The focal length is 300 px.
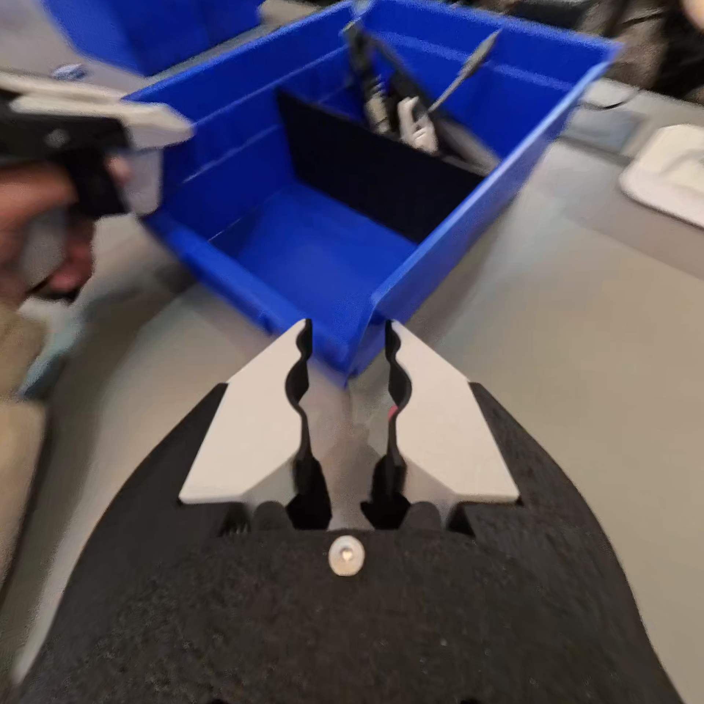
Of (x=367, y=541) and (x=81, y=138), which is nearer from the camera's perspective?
(x=367, y=541)

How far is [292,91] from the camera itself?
0.25 metres

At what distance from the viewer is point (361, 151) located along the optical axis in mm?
225

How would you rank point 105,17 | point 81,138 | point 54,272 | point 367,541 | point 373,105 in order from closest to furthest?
point 367,541
point 81,138
point 54,272
point 373,105
point 105,17

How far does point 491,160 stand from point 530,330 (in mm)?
136

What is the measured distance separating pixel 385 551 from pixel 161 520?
4.4 cm

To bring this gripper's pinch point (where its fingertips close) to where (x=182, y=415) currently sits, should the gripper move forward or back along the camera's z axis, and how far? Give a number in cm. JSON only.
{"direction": "forward", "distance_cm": 4.1}

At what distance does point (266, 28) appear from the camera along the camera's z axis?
525 millimetres

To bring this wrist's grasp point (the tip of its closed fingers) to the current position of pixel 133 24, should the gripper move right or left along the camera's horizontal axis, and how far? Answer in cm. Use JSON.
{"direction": "left", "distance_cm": 29.5}

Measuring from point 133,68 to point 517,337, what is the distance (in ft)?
2.12

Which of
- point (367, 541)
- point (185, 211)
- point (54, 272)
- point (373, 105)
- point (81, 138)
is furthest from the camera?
point (373, 105)

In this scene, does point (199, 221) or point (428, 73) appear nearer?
point (199, 221)

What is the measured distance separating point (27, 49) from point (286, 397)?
0.86 m

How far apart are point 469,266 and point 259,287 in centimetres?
17.4

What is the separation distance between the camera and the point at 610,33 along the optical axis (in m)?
1.56

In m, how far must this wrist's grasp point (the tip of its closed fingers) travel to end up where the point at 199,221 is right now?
0.19

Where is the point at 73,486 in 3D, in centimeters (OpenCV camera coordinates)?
(-16.5, 8.0, 17.4)

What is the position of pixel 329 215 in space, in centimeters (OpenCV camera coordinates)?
(-2.2, -12.9, 27.8)

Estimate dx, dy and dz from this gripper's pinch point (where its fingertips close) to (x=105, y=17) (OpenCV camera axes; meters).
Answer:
(-0.324, -0.426, 0.238)

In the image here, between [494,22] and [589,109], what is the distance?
225 mm

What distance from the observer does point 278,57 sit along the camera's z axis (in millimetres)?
232

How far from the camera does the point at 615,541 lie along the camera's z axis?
0.16 meters

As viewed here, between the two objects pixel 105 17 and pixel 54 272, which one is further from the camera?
pixel 105 17

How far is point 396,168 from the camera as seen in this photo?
21.6 cm

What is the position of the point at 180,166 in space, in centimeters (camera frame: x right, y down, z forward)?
(-12.7, -13.8, 21.9)

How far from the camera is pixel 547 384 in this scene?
0.20 m

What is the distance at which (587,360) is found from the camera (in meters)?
0.21
